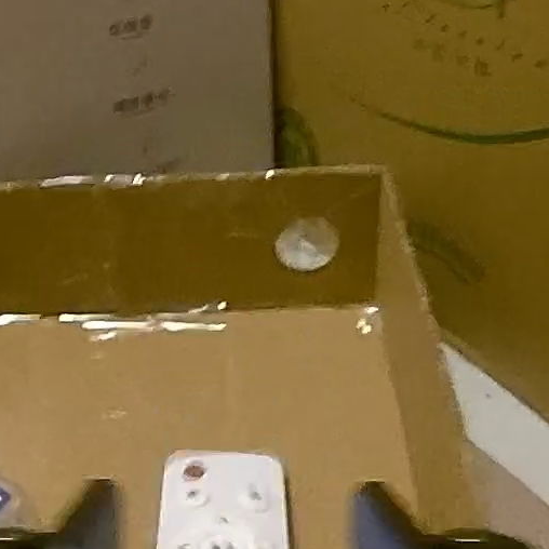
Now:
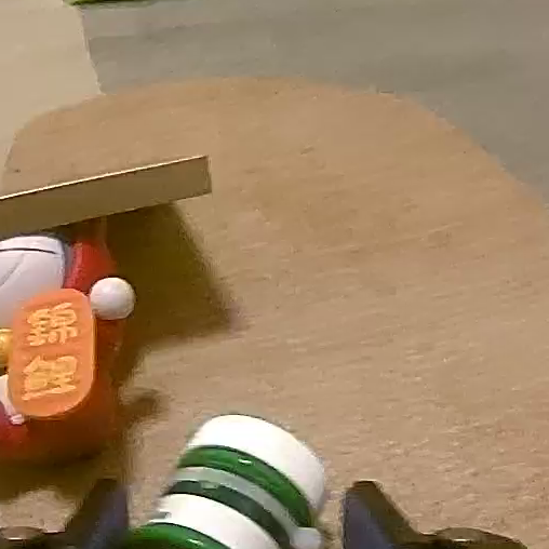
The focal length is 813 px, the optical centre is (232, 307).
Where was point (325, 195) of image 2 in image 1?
out of view
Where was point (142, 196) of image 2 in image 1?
out of view
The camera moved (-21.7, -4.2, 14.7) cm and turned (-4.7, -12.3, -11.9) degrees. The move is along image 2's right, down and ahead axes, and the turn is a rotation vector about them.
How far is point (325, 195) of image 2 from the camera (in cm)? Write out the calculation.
Match in image 1: out of view, so can't triangulate
Depth by eye ≈ 26.5 cm
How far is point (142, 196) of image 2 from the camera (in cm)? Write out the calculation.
Match in image 1: out of view, so can't triangulate
Depth by eye ≈ 18.8 cm
